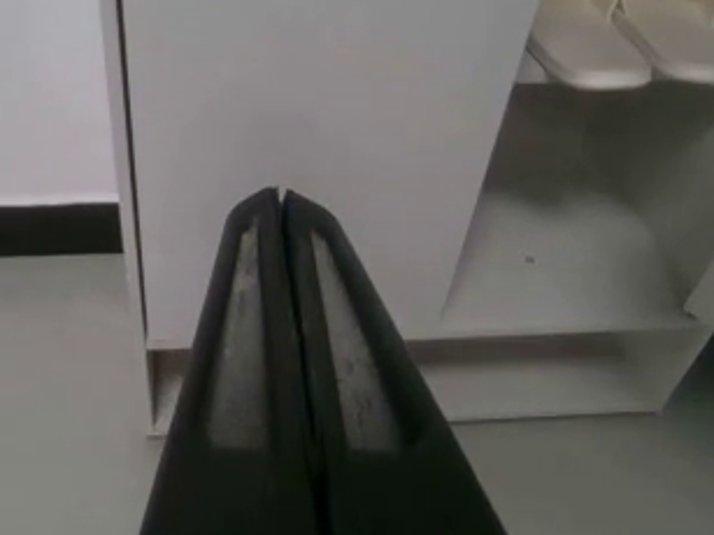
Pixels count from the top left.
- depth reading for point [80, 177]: 85 centimetres
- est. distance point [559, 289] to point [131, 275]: 42 centimetres
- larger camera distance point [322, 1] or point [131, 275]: Point [131, 275]
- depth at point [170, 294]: 60 centimetres
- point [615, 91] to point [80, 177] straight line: 62 centimetres
